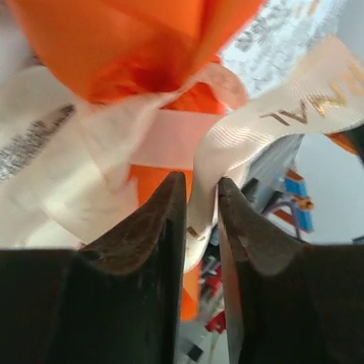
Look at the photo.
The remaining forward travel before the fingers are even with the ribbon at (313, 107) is 1.3 cm.
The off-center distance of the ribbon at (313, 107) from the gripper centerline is 3.8 cm right.
